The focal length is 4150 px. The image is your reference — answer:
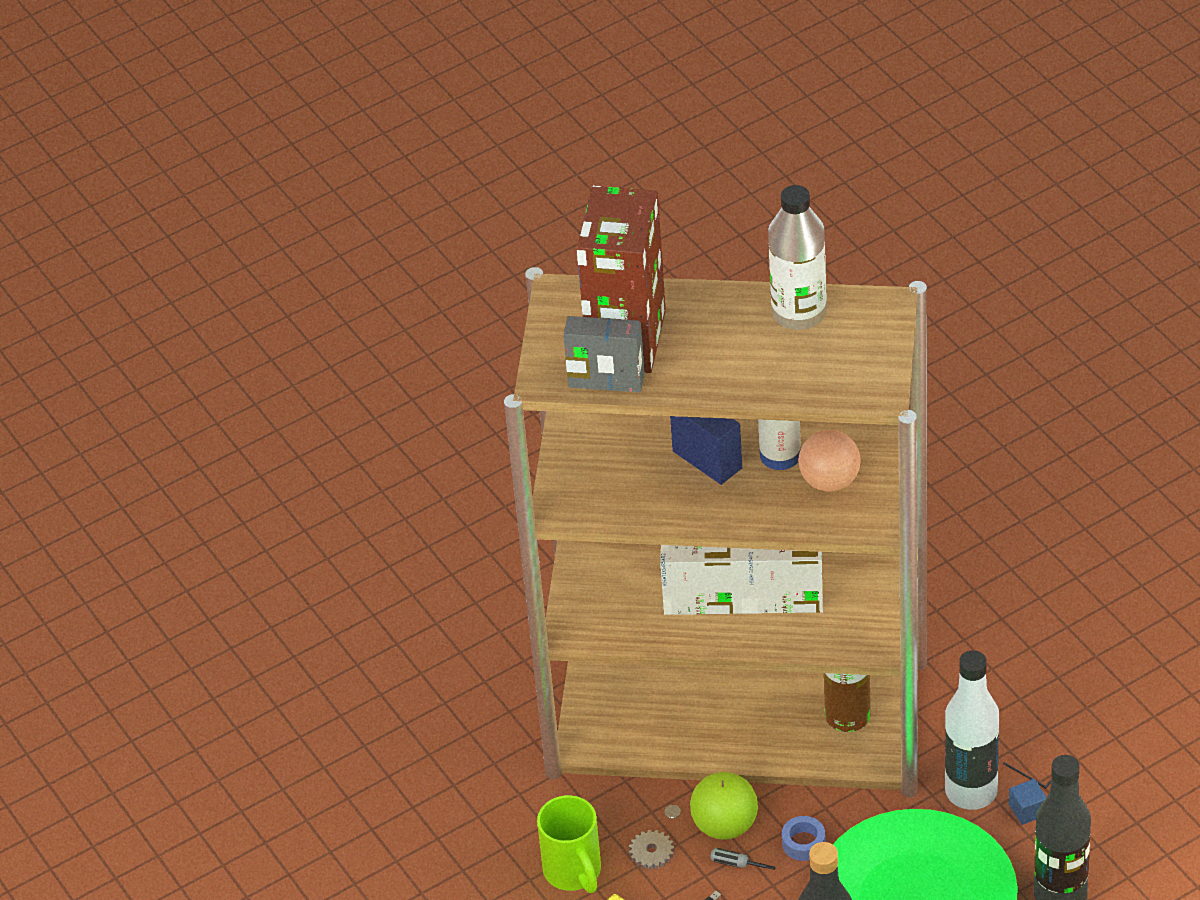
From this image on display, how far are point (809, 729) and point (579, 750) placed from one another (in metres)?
0.27

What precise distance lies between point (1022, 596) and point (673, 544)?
2.069 ft

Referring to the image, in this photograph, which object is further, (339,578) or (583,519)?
(339,578)

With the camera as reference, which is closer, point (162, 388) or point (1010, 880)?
point (1010, 880)

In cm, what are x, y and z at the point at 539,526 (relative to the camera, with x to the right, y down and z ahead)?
(-6.6, 8.3, 449.0)

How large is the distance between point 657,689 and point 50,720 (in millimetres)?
719

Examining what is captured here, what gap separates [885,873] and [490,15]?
5.101 feet

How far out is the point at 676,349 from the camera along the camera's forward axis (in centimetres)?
437.1

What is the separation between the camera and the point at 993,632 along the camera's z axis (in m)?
4.91

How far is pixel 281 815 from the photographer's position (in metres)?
4.78

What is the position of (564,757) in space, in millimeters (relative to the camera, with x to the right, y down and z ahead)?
(-41, 356, 4799)

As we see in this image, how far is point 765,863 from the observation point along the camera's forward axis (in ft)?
15.41

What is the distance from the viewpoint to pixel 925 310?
4430 millimetres

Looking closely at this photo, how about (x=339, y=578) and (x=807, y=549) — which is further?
(x=339, y=578)

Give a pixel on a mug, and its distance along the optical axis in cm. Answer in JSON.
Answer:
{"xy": [569, 843], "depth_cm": 462.2}

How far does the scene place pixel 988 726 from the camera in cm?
463.0

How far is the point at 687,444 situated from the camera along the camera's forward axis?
451.8cm

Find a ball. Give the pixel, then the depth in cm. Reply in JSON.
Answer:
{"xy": [829, 460], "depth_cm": 445.2}

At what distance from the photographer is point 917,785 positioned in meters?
4.74
